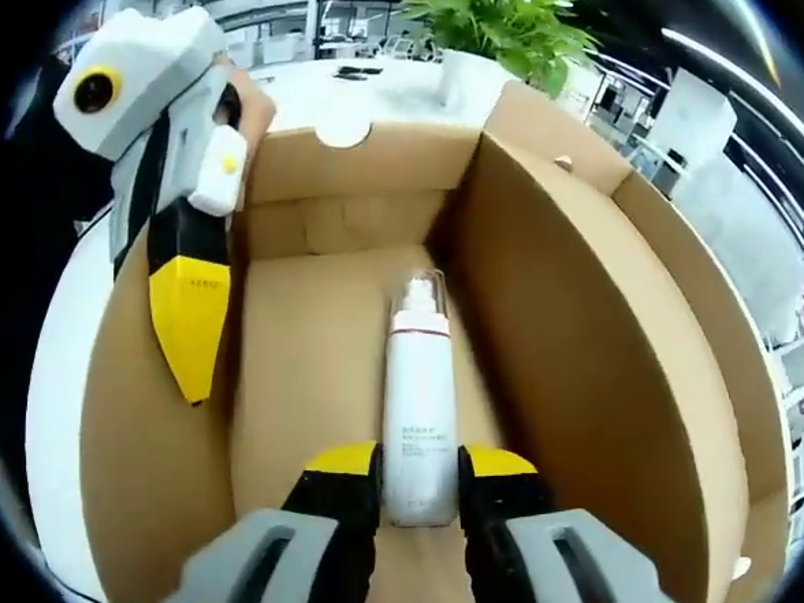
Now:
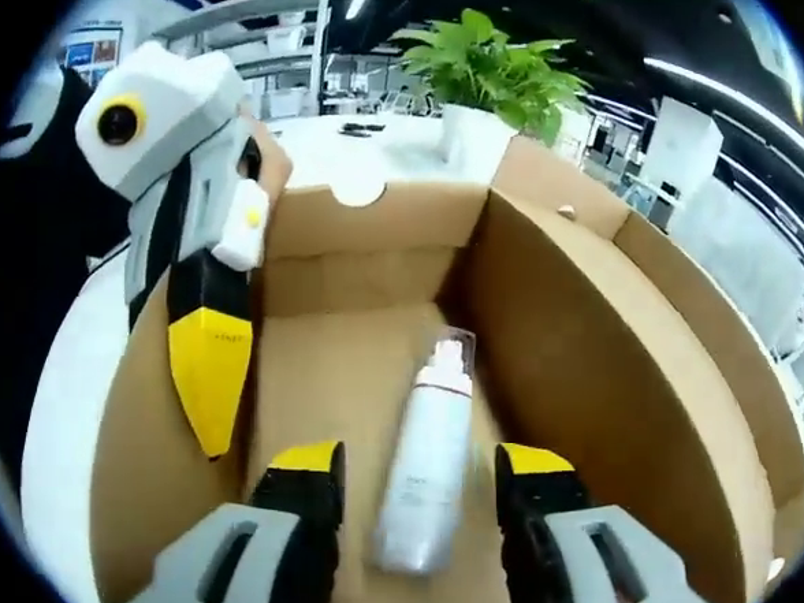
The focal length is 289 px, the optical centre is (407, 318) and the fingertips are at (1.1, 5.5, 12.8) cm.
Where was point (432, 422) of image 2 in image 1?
[419, 368]
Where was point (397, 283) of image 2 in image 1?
[384, 226]
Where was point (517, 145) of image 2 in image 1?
[514, 90]
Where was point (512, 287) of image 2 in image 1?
[501, 234]
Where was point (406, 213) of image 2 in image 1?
[395, 155]
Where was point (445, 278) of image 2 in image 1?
[434, 221]
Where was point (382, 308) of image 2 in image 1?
[368, 250]
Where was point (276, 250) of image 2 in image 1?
[259, 195]
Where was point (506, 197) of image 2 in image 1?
[499, 142]
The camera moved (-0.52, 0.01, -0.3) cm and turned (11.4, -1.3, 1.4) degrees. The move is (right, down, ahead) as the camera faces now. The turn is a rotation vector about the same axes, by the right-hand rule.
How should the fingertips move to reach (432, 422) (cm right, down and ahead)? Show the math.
Match in image 1: (419, 368)
Lens distortion: too large to triangulate
Depth ≈ 10.7 cm
Right of the camera ≈ 1.0 cm
Down from the camera ≈ 4.1 cm
Offset = (right, down, depth) - fingertips = (1.0, 4.1, 10.7) - (1.1, 5.5, 12.8) = (-0.1, -1.4, -2.1) cm
If I closed now, would that point be between the fingertips? maybe
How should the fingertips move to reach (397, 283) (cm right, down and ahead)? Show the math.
Match in image 1: (384, 226)
Lens distortion: small
Without the rotation = (384, 226) rotated by (-11.4, 1.3, -1.4) degrees = (390, 287)
Disparity in x = 390 - 397 = -7 px, too small to triangulate
Depth ≈ 18.4 cm
Right of the camera = (x - centre x) · depth / focal length = (397 - 407) · 18.4 / 289 = -0.6 cm
Down from the camera = (y - centre y) · depth / focal length = (283 - 318) · 18.4 / 289 = -2.2 cm
Offset = (right, down, depth) - fingertips = (-0.6, -2.2, 18.4) - (1.1, 5.5, 12.8) = (-1.7, -7.7, 5.6) cm
If I closed now, would that point be between the fingertips? no
